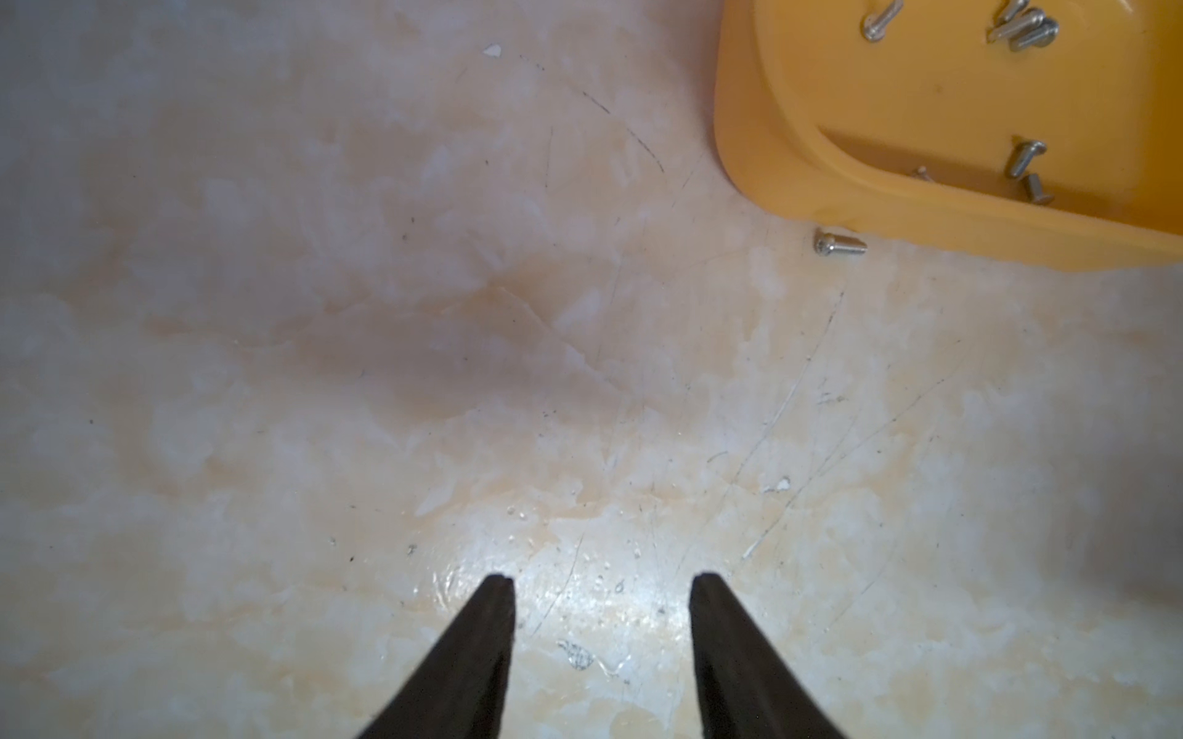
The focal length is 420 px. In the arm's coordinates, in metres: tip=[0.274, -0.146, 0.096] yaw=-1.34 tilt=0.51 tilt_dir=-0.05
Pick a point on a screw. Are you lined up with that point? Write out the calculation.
Screw: at (1029, 149)
Where the gripper would land: (566, 492)
Offset right in the image ≈ 0.222 m
Offset up in the image ≈ 0.150 m
Image right, in the arm's axes = (cos(yaw), sin(yaw)) = (cos(-1.34), sin(-1.34)) = (0.229, -0.973)
Image up, in the arm's axes = (-sin(yaw), cos(yaw)) = (0.973, 0.229)
Move = offset right × image right + offset up × image up = 0.222 × (0.229, -0.973) + 0.150 × (0.973, 0.229) = (0.197, -0.182) m
New position = tip + move = (0.274, -0.146) + (0.197, -0.182) = (0.471, -0.328) m
Length of the move = √(0.197² + (-0.182)²) = 0.268 m
Lined up (within 0.02 m)? 0.268 ≥ 0.02, so no
